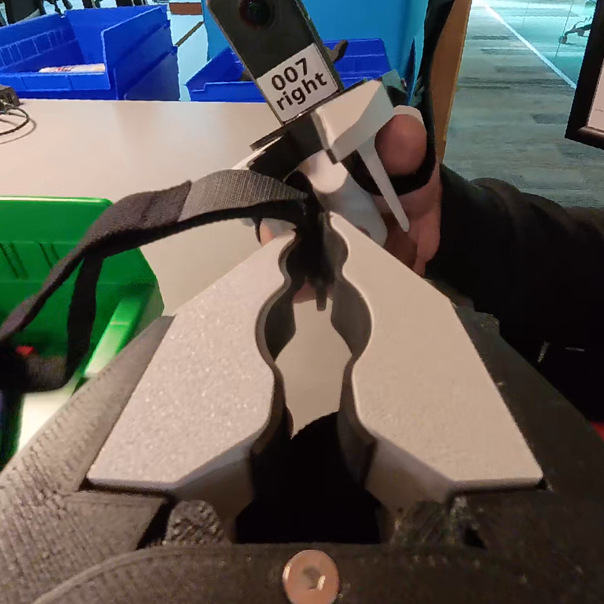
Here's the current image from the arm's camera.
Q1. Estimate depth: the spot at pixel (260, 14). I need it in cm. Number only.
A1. 23.1

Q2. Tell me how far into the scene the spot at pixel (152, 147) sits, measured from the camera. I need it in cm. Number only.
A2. 51.4

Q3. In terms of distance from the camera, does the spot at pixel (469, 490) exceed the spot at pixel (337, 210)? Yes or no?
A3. No.

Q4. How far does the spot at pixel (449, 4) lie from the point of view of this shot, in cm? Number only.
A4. 123.6

